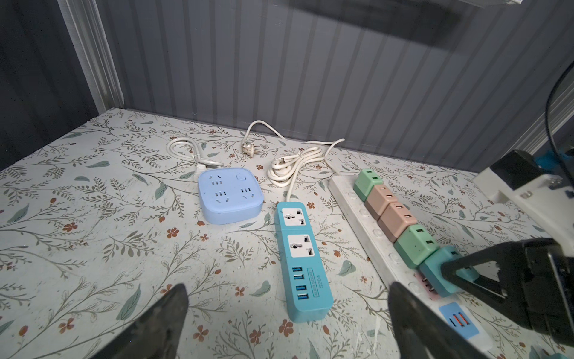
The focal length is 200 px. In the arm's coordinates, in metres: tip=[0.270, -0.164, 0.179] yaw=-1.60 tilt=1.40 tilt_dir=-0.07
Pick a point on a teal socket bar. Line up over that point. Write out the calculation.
Teal socket bar: at (302, 264)
Going straight down, the gripper lands: below the picture
Offset right in the picture ≈ 0.050 m
Offset up in the picture ≈ 0.105 m
Picture right, in the arm's axes = (cos(yaw), sin(yaw)) = (cos(-1.60), sin(-1.60)) = (-0.029, -1.000)
Picture up, in the arm's axes = (-sin(yaw), cos(yaw)) = (1.000, -0.029)
Move = offset right × picture right + offset up × picture up = 0.050 × (-0.029, -1.000) + 0.105 × (1.000, -0.029) = (0.104, -0.053) m
Goal = tip + move = (0.270, -0.164) + (0.104, -0.053) = (0.374, -0.217) m
Length of the move = √(0.104² + (-0.053)²) = 0.117 m
Lined up already (within 0.02 m)? 0.117 ≥ 0.02, so no
